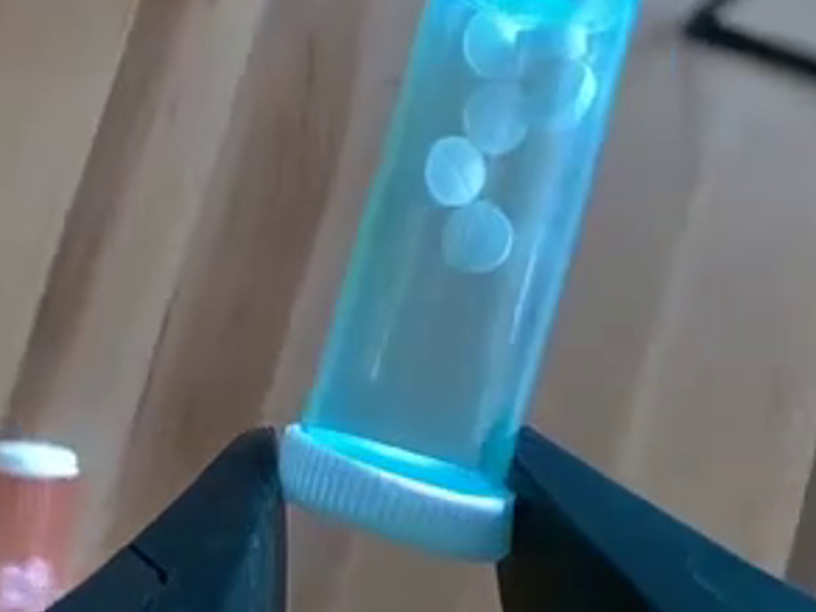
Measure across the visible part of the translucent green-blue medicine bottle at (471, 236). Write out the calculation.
True size ≈ 2.5 cm
Opposite edges: (366, 210), (567, 260)
Apparent size = √((567 - 366)² + (260 - 210)²) = 207 px
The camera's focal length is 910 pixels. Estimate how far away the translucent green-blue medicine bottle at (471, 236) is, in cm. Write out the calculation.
Depth = focal length · true size / apparent size = 910 · 2.5 / 207 = 11.0 cm
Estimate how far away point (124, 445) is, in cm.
32.5
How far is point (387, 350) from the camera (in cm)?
10.4
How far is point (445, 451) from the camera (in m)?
0.098
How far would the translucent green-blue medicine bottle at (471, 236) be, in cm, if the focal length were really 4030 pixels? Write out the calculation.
Depth = focal length · true size / apparent size = 4030 · 2.5 / 207 = 48.7 cm
